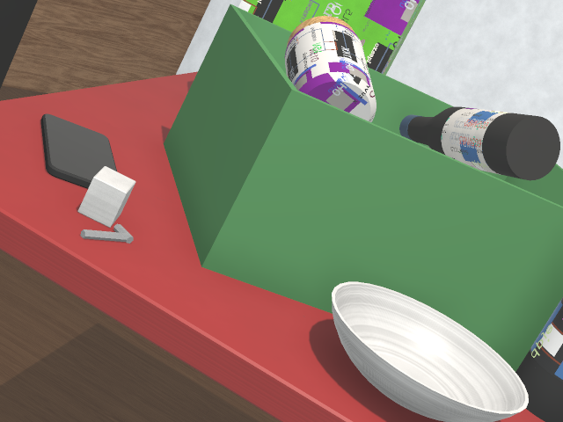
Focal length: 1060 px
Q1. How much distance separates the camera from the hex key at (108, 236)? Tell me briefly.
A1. Around 84.8 cm.

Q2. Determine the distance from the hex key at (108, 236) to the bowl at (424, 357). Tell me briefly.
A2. Close to 29.3 cm.

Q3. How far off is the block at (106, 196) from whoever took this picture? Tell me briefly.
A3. Estimated at 86.9 cm.

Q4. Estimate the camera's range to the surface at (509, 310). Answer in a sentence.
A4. The depth is 98.0 cm.

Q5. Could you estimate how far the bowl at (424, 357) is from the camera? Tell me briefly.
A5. Roughly 92.2 cm from the viewpoint.

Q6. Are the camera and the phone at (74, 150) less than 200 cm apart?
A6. yes

